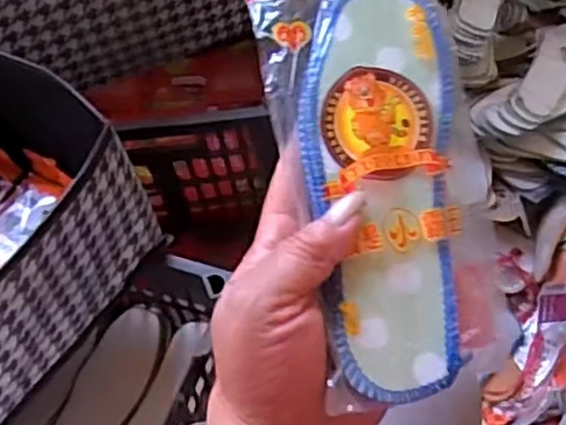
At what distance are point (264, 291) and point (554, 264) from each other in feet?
2.296

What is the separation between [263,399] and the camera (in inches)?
10.36

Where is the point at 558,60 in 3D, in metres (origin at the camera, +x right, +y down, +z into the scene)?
(0.389, -0.216, 0.934)

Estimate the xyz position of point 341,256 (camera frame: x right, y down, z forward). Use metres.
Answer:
(0.023, 0.017, 0.274)

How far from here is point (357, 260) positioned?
0.281 metres

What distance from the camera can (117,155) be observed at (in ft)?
1.853

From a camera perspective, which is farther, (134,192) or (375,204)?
(134,192)

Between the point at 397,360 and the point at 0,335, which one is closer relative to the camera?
the point at 397,360

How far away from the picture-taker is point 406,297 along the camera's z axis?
0.921 feet

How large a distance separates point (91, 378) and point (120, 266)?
0.155 m

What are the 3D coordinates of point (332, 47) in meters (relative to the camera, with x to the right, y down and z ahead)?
(0.021, -0.071, 0.298)

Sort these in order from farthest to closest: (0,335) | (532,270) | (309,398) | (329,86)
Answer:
(532,270)
(0,335)
(329,86)
(309,398)

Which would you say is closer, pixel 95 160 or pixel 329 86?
pixel 329 86

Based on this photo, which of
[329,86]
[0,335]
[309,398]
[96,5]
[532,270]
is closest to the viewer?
[309,398]

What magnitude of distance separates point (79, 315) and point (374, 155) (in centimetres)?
41.7

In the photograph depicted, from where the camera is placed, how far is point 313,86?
0.295 m

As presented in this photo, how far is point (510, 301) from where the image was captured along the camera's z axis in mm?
897

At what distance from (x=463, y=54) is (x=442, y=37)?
64.5 cm

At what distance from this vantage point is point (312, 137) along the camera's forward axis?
0.293 meters

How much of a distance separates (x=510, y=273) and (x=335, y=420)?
686 millimetres

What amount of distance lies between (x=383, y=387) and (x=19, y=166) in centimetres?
57.8

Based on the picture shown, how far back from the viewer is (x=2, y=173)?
2.486 feet

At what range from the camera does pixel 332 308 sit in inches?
11.10
